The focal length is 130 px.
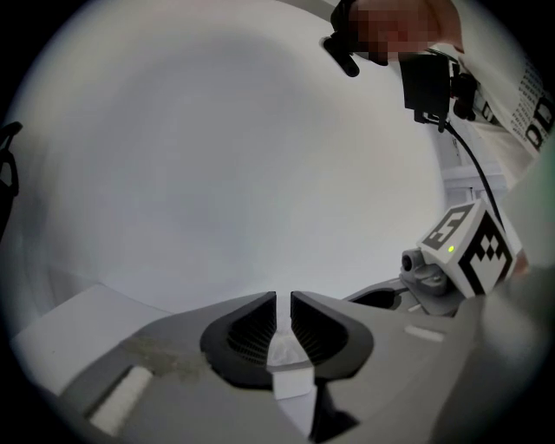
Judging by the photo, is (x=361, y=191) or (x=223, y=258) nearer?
(x=223, y=258)

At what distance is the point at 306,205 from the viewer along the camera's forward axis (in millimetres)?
274

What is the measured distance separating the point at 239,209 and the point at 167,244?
14.9cm

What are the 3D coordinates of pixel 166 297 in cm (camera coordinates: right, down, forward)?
(-22.4, 14.7, 19.1)

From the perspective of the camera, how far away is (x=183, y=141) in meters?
0.195

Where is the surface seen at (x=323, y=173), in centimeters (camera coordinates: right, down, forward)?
(10.2, -11.6, 28.1)

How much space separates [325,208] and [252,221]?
164 mm

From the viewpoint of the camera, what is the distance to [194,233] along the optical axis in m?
0.210

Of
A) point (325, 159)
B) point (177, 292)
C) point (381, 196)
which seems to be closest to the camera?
point (177, 292)

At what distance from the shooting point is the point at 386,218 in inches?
13.55

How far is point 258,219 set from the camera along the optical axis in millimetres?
246

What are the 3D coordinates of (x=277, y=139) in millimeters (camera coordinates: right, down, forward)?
(-5, -179, 250)

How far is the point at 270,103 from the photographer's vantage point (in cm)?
24.0

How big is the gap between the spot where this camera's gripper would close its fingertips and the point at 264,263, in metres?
0.148

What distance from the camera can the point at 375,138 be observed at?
0.328m

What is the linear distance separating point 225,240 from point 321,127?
0.342m

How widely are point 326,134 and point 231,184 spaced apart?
257mm

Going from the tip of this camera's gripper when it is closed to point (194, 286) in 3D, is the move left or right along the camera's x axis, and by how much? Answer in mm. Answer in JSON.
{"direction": "left", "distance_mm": 170}

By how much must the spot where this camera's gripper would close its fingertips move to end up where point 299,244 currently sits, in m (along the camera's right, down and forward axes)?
(0.034, -0.008, 0.160)

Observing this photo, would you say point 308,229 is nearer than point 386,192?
Yes

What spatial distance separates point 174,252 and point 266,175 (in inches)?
8.94

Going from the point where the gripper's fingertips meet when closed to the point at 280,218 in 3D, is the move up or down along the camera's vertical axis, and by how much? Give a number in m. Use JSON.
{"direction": "up", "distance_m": 0.062}

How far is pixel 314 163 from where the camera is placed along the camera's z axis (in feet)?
0.899

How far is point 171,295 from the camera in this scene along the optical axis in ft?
0.636

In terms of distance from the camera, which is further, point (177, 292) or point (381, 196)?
point (381, 196)

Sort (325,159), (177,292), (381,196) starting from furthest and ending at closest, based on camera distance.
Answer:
(381,196) > (325,159) > (177,292)

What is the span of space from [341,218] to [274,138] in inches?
9.39
